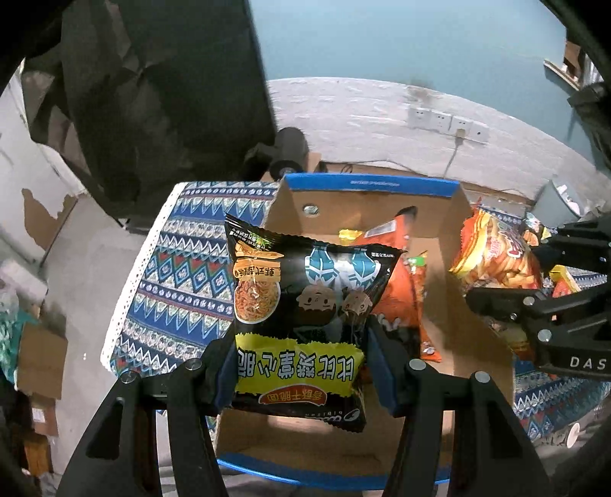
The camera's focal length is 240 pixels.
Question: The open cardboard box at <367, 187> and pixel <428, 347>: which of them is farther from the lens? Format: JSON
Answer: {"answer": "open cardboard box at <367, 187>"}

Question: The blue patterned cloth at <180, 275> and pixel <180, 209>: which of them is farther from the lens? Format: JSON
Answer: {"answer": "pixel <180, 209>"}

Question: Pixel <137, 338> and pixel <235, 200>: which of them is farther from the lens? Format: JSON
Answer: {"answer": "pixel <235, 200>"}

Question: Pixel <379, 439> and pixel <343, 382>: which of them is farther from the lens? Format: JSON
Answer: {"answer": "pixel <379, 439>"}

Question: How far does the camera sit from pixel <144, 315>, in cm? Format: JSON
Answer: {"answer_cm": 30.6}

